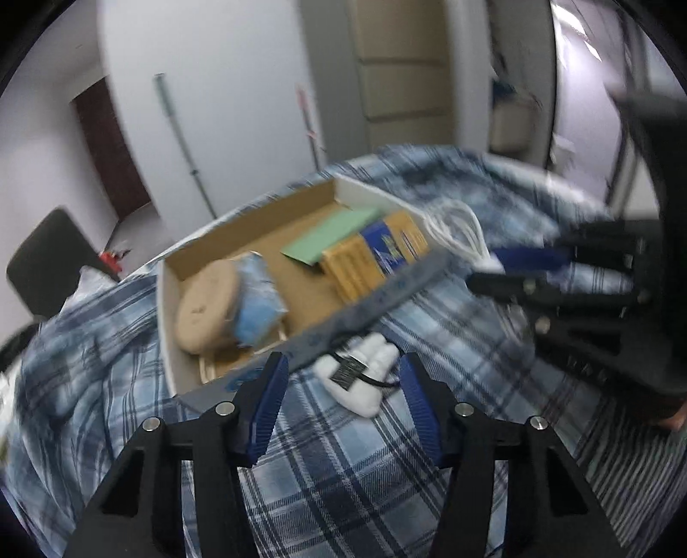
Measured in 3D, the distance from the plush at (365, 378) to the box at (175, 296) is 21cm.
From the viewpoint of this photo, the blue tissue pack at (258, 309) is 18cm away.
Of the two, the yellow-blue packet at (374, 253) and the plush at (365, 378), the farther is the yellow-blue packet.
